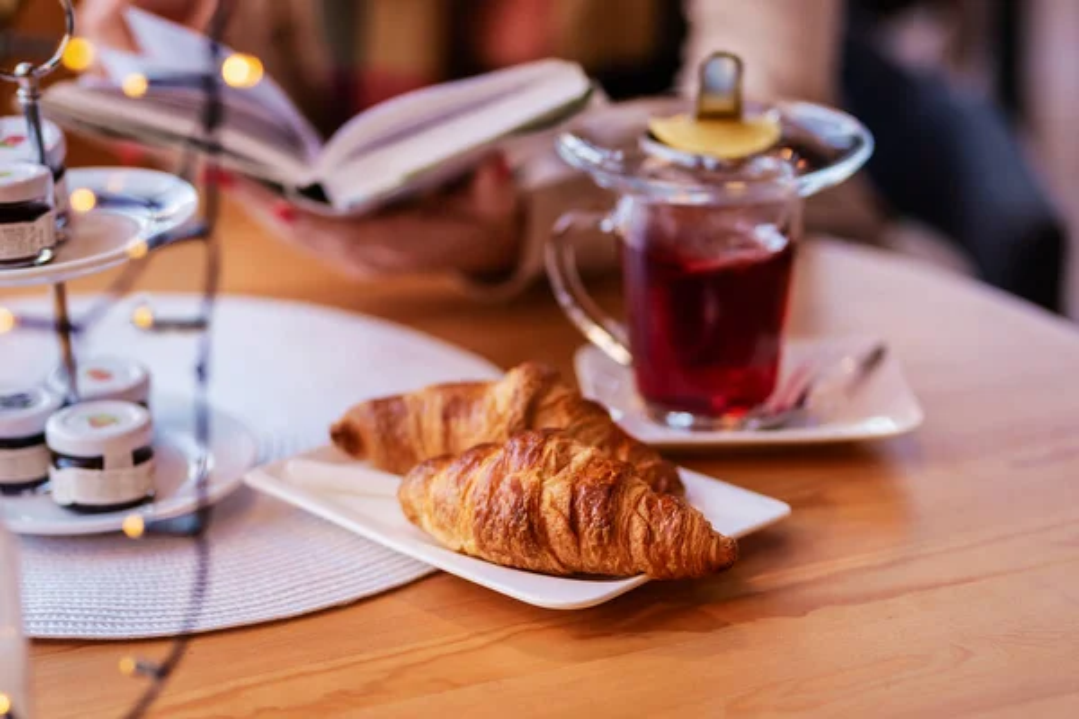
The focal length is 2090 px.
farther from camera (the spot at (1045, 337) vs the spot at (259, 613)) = The spot at (1045, 337)
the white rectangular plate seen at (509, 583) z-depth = 78 cm
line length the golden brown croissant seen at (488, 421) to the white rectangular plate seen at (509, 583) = 9 cm
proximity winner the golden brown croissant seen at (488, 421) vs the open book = The golden brown croissant
